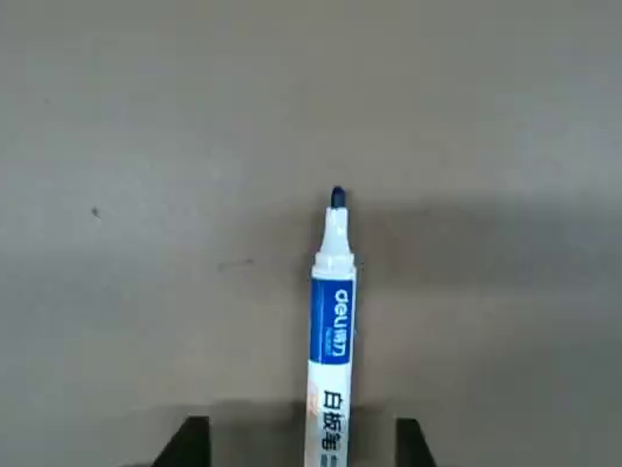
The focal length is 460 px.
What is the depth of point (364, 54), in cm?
14.8
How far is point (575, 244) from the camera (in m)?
0.157
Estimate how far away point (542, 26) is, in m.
0.147
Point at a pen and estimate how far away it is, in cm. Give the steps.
Location: (329, 387)
Edges: (307, 374), (352, 376)
Size in the image = √((352 − 307)² + (376 − 374)²) = 45 px
Real size ≈ 1.5 cm
Distance = focal length × real size / size in the image = 460 × 1.5 / 45 = 15.3 cm
